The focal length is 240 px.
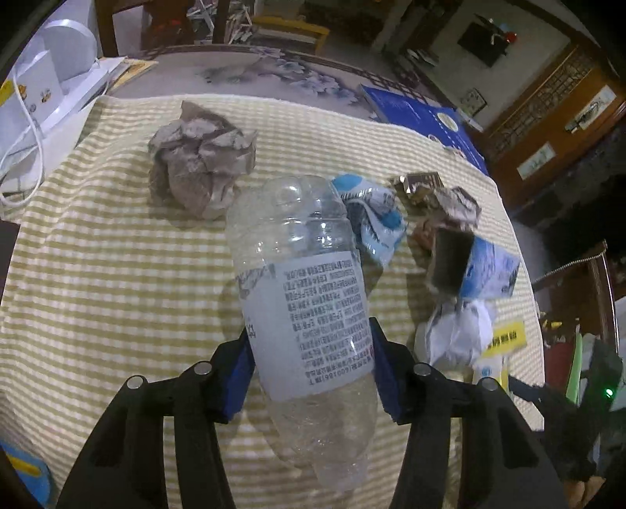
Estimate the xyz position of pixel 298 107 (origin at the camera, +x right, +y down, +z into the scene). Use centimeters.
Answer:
(-1.8, -19.0, 24.9)

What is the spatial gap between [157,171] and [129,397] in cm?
14.1

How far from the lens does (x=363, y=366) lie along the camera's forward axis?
0.296ft

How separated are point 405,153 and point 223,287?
0.881 feet

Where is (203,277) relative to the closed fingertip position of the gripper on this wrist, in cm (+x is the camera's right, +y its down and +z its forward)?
(-7.3, -2.6, 1.9)

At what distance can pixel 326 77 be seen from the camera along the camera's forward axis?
0.320 meters

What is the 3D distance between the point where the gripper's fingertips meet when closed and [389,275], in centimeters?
9.6

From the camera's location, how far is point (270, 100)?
242 mm

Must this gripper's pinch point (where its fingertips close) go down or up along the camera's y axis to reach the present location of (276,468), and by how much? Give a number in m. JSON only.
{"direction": "down", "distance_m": 0.101}

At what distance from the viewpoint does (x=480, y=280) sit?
157mm

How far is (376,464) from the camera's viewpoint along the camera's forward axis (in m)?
0.132

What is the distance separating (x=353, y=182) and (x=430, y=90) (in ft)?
9.905

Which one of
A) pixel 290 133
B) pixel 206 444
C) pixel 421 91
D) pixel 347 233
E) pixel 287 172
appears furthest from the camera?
pixel 421 91

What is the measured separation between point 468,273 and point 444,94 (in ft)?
9.361

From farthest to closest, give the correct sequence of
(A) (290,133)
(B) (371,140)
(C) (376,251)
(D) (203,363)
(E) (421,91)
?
(E) (421,91) > (B) (371,140) > (A) (290,133) > (C) (376,251) > (D) (203,363)

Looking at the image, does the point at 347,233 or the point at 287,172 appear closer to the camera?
the point at 347,233

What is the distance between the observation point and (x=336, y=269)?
87 mm

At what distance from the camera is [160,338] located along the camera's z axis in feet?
0.411

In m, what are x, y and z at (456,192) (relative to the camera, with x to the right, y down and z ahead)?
(0.124, -0.062, 0.174)

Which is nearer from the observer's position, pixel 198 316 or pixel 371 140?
pixel 198 316

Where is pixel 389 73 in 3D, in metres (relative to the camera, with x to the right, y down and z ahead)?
(1.064, -2.670, 2.470)

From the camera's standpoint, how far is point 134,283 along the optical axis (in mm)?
130

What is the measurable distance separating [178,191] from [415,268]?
0.206m

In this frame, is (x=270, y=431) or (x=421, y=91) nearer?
(x=270, y=431)

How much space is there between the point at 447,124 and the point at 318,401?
0.529 m

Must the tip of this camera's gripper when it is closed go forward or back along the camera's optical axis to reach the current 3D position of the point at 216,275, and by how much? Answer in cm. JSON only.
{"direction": "forward", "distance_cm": 2.2}

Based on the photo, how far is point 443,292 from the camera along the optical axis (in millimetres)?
158
